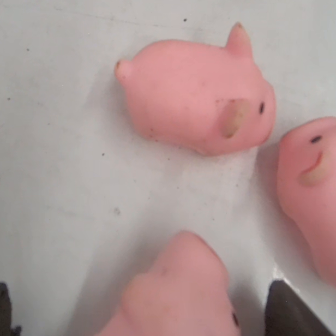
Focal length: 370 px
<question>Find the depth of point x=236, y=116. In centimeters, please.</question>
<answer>9.8 cm.</answer>
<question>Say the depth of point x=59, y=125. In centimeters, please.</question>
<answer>12.0 cm.</answer>
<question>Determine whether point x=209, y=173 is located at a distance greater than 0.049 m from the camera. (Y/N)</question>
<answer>Y.</answer>
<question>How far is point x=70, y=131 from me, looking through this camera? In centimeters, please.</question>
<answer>12.0 cm.</answer>
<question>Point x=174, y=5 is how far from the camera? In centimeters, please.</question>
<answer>13.8 cm.</answer>
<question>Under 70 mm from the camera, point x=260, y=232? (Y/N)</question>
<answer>N.</answer>
